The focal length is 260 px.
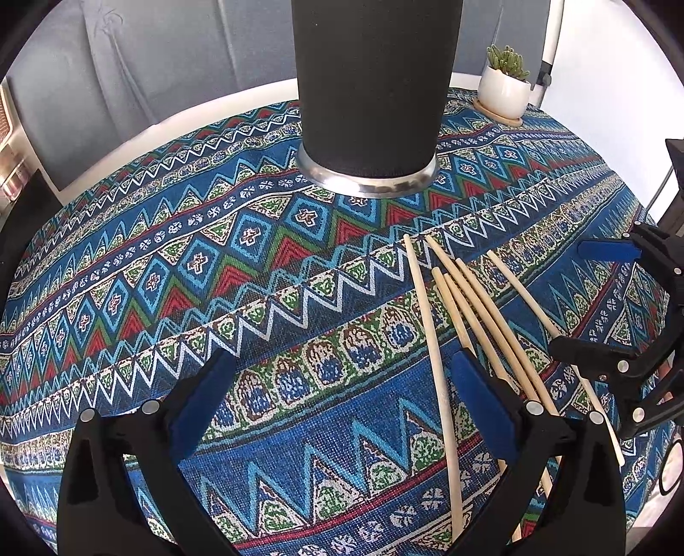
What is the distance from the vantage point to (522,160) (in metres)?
0.20

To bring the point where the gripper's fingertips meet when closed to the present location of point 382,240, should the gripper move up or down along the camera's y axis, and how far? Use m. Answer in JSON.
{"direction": "up", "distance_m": 0.057}

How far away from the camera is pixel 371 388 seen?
107 mm

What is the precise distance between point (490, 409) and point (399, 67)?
0.16m

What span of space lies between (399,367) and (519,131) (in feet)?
1.21

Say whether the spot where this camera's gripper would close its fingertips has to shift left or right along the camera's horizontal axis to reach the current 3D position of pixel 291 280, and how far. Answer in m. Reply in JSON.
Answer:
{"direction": "left", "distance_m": 0.025}

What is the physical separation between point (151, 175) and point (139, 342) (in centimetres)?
18.5

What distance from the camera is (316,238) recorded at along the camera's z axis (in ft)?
0.49

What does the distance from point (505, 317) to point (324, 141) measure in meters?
0.15

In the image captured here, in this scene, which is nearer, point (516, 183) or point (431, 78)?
point (431, 78)

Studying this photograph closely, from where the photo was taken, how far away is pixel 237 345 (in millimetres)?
118

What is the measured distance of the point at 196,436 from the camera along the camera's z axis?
0.07 meters

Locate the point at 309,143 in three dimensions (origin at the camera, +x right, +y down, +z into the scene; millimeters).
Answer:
(-22, -95, 168)

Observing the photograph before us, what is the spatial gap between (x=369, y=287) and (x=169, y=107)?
40.6 cm

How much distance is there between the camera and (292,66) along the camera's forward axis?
1.010 ft

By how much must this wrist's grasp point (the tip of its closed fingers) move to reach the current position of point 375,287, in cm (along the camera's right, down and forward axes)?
(1.8, -3.1, 0.4)

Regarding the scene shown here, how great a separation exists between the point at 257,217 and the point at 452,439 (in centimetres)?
16.4

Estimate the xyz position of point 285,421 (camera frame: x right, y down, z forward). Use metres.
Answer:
(-0.024, 0.061, 0.099)

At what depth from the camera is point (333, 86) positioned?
4.65 inches

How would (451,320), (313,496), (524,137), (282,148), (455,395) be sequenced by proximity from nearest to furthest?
(313,496)
(455,395)
(451,320)
(282,148)
(524,137)

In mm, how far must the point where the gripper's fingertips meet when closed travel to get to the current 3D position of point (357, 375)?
22

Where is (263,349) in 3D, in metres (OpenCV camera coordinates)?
(-0.037, 0.033, 0.117)

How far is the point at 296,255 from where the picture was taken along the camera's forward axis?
14.4 cm

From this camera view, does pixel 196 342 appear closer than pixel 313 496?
No

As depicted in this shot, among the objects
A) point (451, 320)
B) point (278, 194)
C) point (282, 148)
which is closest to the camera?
point (451, 320)

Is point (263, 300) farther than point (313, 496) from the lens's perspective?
Yes

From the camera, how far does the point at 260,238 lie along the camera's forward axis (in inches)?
5.90
